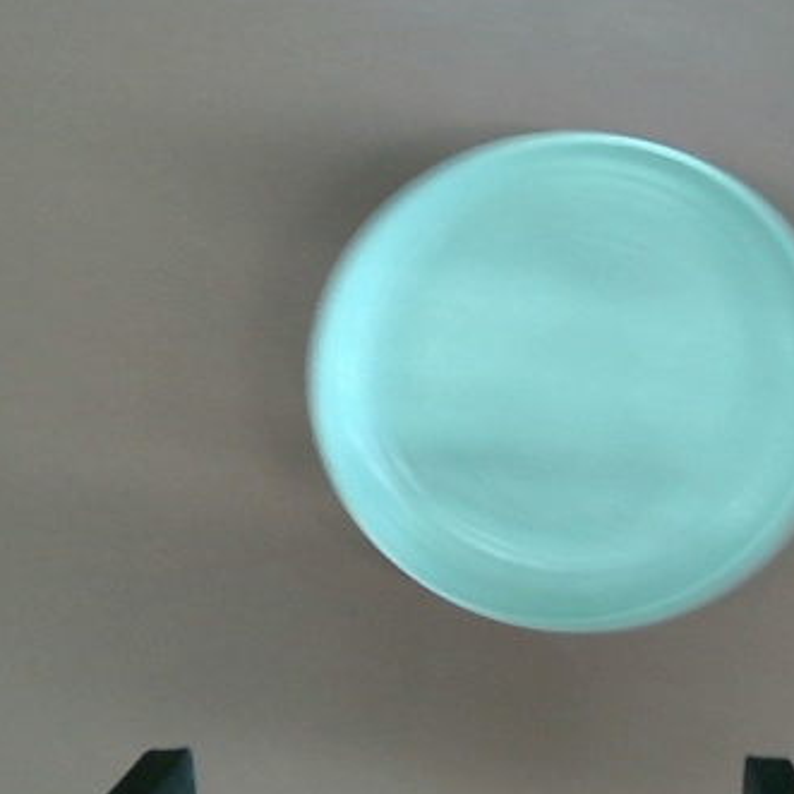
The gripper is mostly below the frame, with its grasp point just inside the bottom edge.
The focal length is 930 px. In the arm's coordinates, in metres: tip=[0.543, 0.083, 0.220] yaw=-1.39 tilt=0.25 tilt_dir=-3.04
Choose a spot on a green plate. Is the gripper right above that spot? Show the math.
Green plate: at (579, 377)
Where the gripper would land: (516, 388)
Offset right in the image: about 0.025 m
Offset up in the image: about 0.005 m
Image right, in the arm's axes = (cos(yaw), sin(yaw)) = (cos(-1.39), sin(-1.39)) = (0.180, -0.984)
Image up, in the arm's axes = (-sin(yaw), cos(yaw)) = (0.984, 0.180)
Move = offset right * image right + offset up * image up = 0.025 * (0.180, -0.984) + 0.005 * (0.984, 0.180) = (0.009, -0.024) m
Goal = tip + move = (0.543, 0.083) + (0.009, -0.024) = (0.552, 0.059) m
Length of the move = sqrt(0.009^2 + (-0.024)^2) = 0.026 m
Lined up (within 0.02 m)? 0.026 >= 0.02, so no
